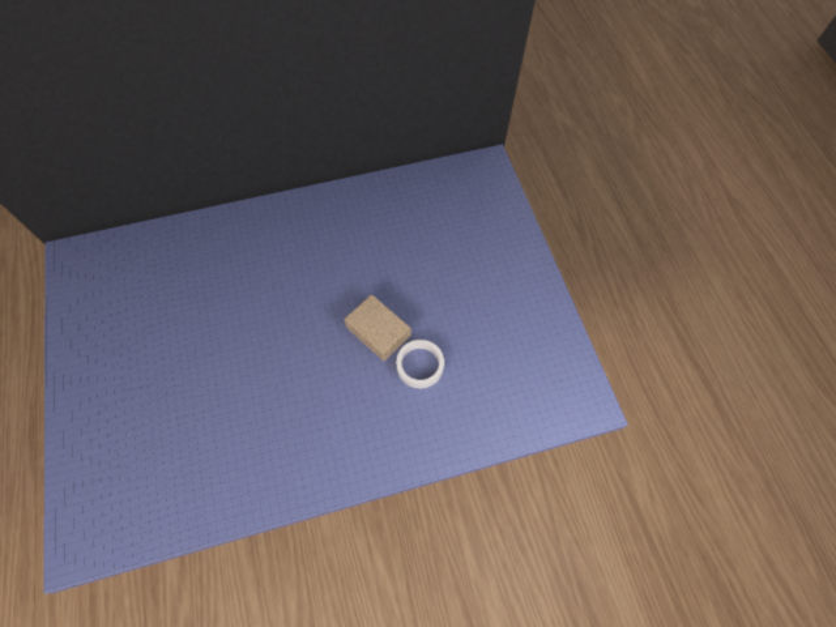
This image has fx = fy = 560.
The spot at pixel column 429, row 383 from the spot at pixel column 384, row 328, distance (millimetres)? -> 140 millimeters.
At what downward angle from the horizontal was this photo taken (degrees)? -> 64 deg.
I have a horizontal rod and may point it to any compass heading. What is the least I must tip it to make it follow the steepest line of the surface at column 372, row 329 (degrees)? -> 0 deg.
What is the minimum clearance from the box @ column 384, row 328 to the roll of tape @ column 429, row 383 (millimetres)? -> 13 millimeters.
